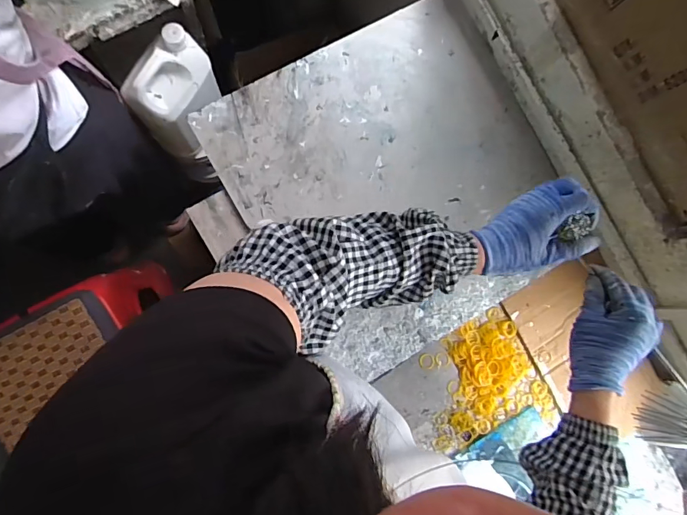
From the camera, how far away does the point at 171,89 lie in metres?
0.93

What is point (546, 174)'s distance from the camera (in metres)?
0.91

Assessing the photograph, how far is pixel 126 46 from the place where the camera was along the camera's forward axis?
3.549 ft

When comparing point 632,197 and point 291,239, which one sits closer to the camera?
point 291,239

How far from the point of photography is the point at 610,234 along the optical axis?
872 mm

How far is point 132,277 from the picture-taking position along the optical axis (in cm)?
116.3

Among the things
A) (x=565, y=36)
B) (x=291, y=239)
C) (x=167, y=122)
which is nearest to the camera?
(x=291, y=239)

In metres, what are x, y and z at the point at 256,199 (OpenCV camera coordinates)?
(-0.164, -0.107, 0.827)

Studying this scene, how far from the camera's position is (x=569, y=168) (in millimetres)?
869

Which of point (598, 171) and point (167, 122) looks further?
point (167, 122)

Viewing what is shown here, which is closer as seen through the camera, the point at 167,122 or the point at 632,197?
the point at 632,197

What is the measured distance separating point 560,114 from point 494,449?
2.167ft

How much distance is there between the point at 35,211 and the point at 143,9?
0.45 meters

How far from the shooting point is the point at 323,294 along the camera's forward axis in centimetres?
35.6

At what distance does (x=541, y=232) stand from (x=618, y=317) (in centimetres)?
12.2

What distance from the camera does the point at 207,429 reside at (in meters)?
0.15

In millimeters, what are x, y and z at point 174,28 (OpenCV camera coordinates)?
(-339, -455, 901)

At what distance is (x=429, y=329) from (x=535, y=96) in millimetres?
492

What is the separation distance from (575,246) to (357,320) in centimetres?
43.2

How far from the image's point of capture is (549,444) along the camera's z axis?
18.95 inches

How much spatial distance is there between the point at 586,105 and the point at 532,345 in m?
0.46

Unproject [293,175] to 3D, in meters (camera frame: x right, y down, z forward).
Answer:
(-0.096, -0.152, 0.839)

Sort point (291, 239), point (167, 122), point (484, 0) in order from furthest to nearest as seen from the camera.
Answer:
point (167, 122) > point (484, 0) > point (291, 239)
